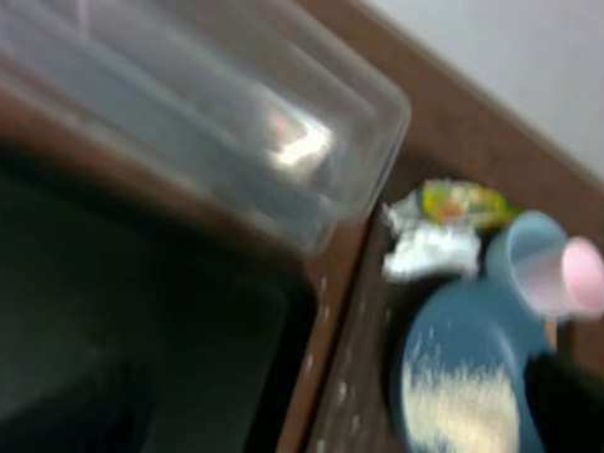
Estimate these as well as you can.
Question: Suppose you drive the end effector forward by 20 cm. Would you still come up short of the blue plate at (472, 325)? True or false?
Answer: true

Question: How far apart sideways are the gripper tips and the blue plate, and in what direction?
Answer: Best guess: 14.0 cm right.

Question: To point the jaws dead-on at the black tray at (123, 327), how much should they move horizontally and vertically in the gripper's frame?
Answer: Go 15.2 cm left and 11.7 cm down.

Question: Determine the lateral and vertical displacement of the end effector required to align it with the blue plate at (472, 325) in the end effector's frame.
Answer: Move 14.0 cm right and 21.1 cm down.

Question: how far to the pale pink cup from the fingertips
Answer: I'd put it at 38.0 cm.

